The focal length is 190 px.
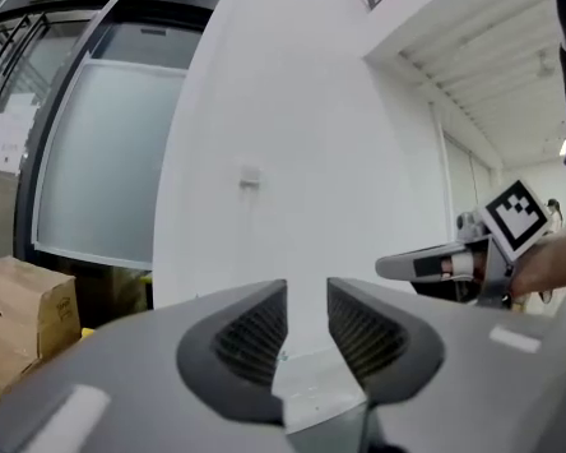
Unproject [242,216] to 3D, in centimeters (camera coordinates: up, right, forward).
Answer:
(4.2, -17.5, 83.5)

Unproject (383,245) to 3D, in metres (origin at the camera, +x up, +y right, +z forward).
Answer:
(-0.139, 0.634, 1.149)

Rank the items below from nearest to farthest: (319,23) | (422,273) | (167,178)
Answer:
(422,273) < (167,178) < (319,23)

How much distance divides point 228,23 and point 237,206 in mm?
1052

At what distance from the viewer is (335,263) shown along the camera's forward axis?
3.338 ft

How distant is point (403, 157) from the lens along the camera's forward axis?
1230mm

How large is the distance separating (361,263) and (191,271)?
88.3 centimetres

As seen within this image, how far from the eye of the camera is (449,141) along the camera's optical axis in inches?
74.44

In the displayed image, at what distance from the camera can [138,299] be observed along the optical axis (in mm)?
1400

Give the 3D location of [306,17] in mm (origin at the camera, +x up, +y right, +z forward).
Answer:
(1479, 137, 876)

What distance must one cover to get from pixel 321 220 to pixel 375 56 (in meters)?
1.430

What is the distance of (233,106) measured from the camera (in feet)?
2.569

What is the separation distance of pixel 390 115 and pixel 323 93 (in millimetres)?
638

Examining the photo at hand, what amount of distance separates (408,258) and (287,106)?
960mm

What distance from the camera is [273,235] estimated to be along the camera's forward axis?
890mm

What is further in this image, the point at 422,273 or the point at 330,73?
the point at 330,73

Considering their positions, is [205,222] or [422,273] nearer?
[422,273]

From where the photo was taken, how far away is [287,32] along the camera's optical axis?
0.840 m

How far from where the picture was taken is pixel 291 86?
876mm

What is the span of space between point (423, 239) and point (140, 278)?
224.3 cm

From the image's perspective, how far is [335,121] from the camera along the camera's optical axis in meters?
0.991

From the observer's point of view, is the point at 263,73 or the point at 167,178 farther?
the point at 263,73

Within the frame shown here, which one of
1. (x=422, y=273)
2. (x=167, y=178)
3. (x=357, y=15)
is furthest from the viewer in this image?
(x=357, y=15)
